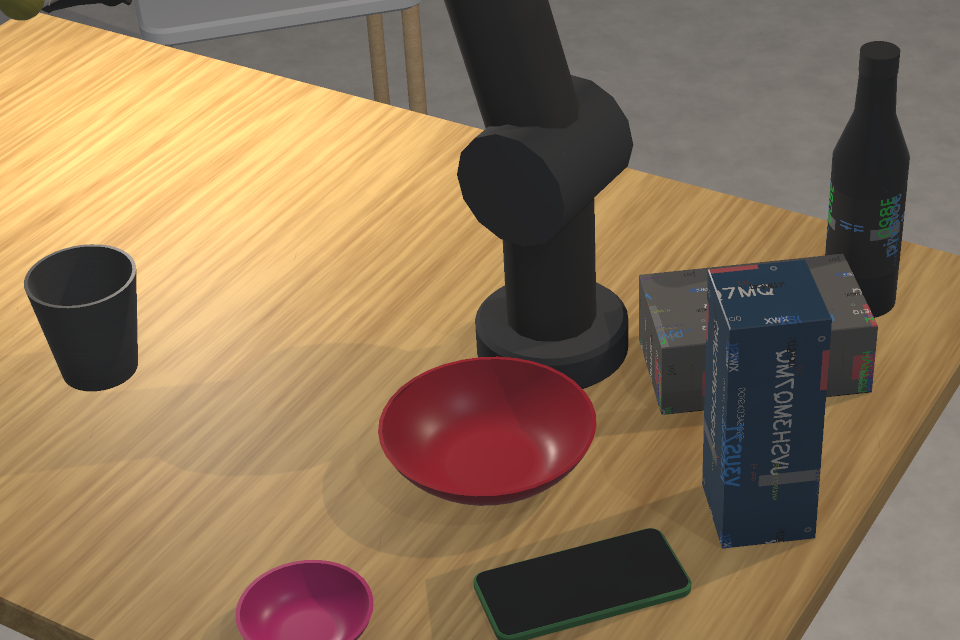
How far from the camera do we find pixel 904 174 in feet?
4.750

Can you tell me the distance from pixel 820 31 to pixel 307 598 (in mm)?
2577

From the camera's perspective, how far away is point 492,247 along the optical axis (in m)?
1.629

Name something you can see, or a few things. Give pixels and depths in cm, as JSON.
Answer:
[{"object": "bowl", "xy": [487, 429], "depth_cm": 142.1}, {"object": "bottle", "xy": [871, 181], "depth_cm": 143.9}]

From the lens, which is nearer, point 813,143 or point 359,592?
point 359,592

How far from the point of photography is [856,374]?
4.681ft

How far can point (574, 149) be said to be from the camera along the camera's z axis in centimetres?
135.4

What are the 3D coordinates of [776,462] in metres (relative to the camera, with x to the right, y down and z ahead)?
(0.202, 0.097, 1.265)

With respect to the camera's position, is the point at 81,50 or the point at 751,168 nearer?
the point at 81,50

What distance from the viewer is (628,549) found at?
1301mm

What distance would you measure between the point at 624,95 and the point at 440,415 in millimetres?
2111

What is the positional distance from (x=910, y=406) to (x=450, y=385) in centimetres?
35.4

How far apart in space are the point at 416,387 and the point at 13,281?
1.393 feet

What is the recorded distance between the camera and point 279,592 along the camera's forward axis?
1279 mm

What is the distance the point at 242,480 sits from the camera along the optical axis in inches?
54.88

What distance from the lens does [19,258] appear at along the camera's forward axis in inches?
65.11

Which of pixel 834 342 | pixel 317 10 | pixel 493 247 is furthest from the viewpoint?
pixel 317 10

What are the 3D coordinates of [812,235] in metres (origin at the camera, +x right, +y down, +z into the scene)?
(0.291, -0.074, 1.619)
